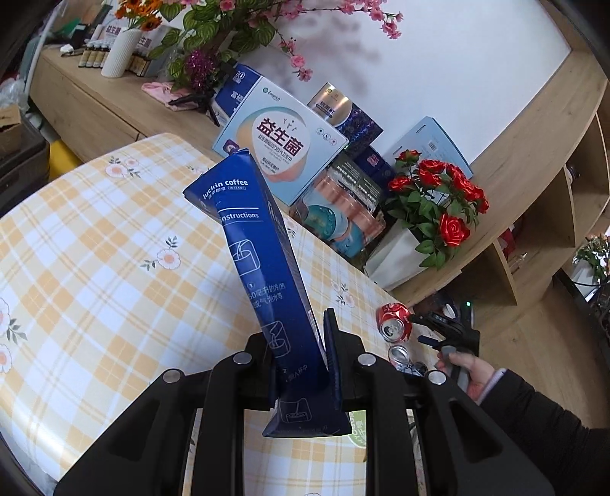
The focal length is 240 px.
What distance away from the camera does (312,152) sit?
532 millimetres

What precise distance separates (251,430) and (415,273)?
23.33 inches

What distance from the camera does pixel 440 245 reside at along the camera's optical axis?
0.55m

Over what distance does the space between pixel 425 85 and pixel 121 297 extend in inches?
38.61

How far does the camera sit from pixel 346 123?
58.4 cm

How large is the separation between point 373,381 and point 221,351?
204mm

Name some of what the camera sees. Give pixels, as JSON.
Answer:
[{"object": "pale cuff", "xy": [494, 379]}, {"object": "dark sleeve", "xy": [541, 416]}]

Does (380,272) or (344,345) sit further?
(380,272)

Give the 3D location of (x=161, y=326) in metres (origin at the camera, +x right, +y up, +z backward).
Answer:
(-0.141, -0.072, -0.195)

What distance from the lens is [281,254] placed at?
0.08 meters

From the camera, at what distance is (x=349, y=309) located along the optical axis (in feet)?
1.47

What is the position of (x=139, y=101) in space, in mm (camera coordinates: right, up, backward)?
(-488, 453, -457)

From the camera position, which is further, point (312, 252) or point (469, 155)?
point (469, 155)

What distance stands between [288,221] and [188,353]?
0.35 meters

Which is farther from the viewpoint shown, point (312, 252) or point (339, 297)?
point (312, 252)

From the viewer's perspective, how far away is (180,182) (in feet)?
1.12

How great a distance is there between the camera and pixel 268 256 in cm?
8.2

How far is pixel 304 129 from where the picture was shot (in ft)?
1.65
